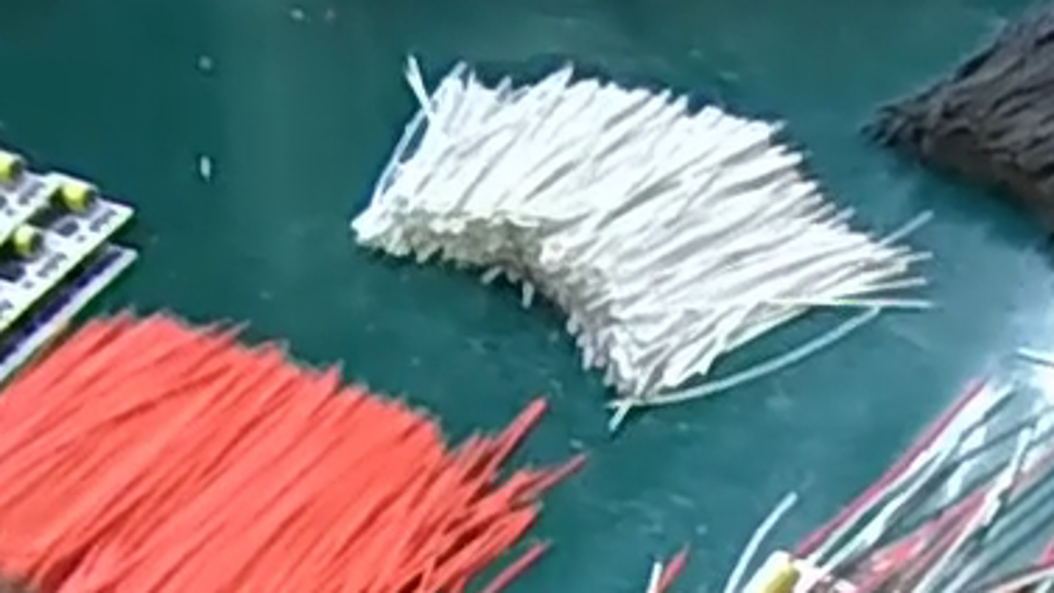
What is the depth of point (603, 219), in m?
0.451
